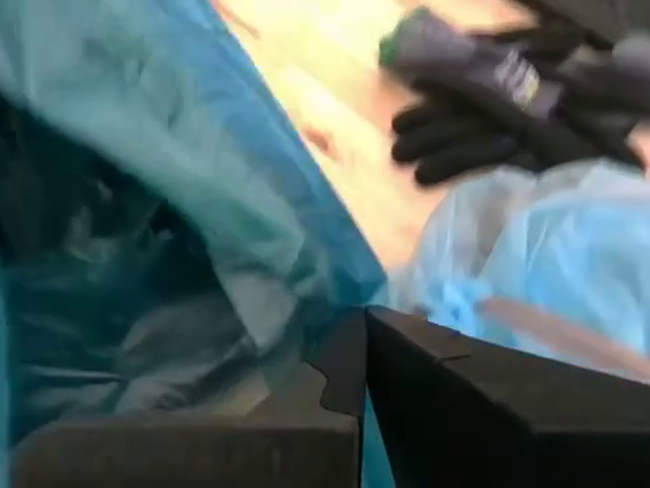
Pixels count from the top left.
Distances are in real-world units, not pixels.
The Euclidean distance from the point at column 585, row 281 to the point at column 554, row 201 measures 4.4 cm.
The distance from the camera to the tied pale blue bag at pixel column 577, row 271 is 17.1 cm.
The camera depth at the point at column 358, row 319 is 9.5 cm.
The distance between the camera and the point at column 421, row 388 comes out to 6.8 cm.
